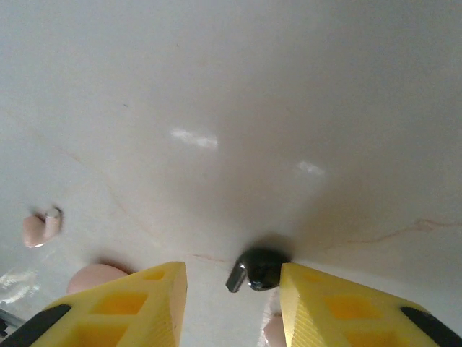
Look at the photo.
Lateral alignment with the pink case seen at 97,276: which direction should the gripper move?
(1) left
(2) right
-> (1)
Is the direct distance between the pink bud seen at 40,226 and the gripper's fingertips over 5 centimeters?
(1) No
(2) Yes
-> (2)
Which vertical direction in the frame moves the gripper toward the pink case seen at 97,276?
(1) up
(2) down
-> (2)
